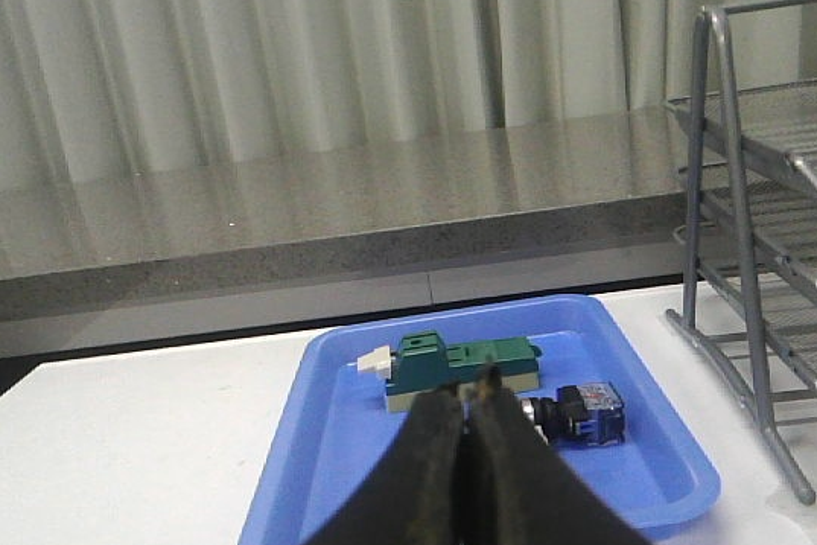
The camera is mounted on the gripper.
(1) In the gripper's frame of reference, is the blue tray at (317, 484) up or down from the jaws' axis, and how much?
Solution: down: 23 centimeters
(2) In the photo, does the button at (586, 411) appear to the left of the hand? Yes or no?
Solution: no
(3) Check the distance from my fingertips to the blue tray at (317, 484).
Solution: 40 centimeters
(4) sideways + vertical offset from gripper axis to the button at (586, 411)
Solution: right: 8 centimeters, down: 18 centimeters
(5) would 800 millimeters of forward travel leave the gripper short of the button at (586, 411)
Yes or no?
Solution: no
